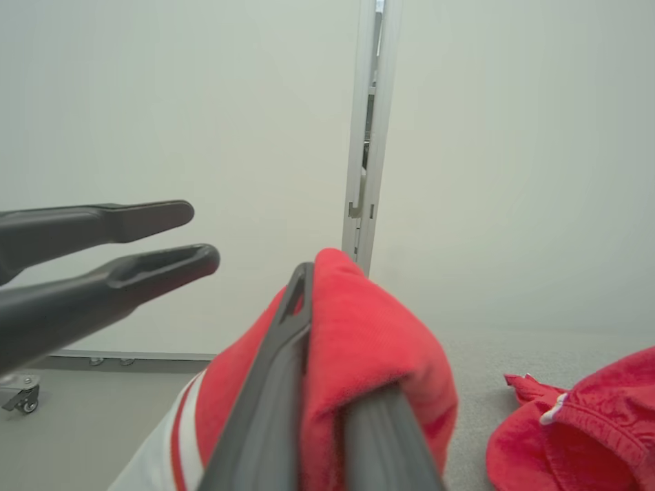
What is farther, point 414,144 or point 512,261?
point 512,261

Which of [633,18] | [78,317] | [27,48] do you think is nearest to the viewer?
[78,317]

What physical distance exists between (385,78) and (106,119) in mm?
612

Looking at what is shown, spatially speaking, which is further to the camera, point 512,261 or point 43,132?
point 512,261

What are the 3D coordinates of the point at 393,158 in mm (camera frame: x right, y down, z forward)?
(150, -198, 782)

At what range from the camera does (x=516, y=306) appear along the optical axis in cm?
91.2

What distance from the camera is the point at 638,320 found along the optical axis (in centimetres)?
95.5

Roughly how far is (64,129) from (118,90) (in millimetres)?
152

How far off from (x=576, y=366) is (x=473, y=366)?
0.138 m

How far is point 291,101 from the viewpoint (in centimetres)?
73.0

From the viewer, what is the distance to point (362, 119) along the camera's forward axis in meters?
0.758

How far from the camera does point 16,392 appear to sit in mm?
720

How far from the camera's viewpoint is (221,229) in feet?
2.609

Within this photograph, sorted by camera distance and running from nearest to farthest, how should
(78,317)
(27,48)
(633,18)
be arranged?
(78,317)
(27,48)
(633,18)

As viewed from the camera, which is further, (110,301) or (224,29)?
(224,29)

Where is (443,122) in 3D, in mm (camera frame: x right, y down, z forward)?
(259, -274, 767)

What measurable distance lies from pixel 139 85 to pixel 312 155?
0.397 metres

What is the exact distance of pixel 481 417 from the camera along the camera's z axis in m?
0.368

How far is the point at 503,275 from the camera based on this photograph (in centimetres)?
88.4

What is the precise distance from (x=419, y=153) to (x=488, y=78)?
0.213m

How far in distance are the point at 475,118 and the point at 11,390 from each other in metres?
1.238

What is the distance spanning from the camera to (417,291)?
881 millimetres

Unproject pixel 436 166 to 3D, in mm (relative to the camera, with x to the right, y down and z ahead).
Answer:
(250, -182, 793)
